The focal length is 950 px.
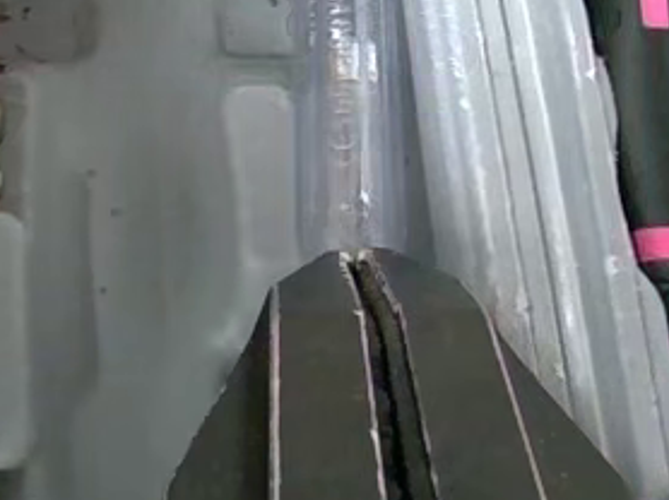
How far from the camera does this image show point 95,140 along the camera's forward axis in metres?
0.120

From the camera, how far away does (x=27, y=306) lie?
107mm

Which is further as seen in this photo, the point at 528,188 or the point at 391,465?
the point at 528,188

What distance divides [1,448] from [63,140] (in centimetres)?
4.0

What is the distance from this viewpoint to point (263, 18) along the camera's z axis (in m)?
0.130

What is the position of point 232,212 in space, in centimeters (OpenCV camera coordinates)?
(-1.4, -0.5, 12.1)

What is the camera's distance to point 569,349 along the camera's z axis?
0.108m

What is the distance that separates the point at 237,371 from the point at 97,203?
2.10 inches

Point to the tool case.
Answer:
[116,157]

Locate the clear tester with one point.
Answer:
[347, 49]

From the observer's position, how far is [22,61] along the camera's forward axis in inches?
4.64

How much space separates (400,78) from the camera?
0.393 feet

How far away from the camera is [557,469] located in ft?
0.214

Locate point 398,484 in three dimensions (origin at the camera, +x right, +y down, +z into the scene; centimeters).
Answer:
(0.4, 1.6, 6.5)

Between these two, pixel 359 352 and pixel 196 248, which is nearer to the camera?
pixel 359 352

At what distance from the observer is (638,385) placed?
0.357 feet

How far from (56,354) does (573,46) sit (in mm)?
73
